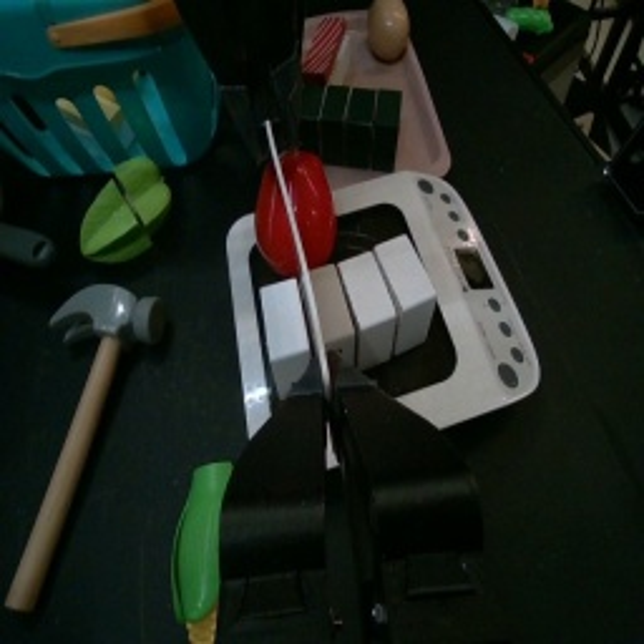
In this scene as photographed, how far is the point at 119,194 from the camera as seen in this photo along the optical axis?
294 mm

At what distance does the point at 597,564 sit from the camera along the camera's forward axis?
0.21 m

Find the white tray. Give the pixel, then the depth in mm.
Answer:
[486, 325], 244 mm

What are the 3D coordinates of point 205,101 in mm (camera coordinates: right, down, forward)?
(-96, -135, 318)

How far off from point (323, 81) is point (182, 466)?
276mm

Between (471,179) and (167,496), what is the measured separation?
0.965 feet

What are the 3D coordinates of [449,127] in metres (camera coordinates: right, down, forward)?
(0.117, -0.137, 0.364)

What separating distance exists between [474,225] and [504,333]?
0.230ft

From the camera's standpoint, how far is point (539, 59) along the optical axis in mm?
844

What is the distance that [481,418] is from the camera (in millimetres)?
247

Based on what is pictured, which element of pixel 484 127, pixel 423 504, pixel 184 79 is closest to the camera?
pixel 423 504

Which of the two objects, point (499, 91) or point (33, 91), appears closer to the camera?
point (33, 91)

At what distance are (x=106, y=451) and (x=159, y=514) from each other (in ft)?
0.16

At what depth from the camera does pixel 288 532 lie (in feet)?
0.23

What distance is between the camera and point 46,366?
272 mm

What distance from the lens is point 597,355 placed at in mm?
262

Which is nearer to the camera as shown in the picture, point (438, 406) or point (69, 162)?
point (438, 406)

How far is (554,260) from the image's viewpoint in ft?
0.97
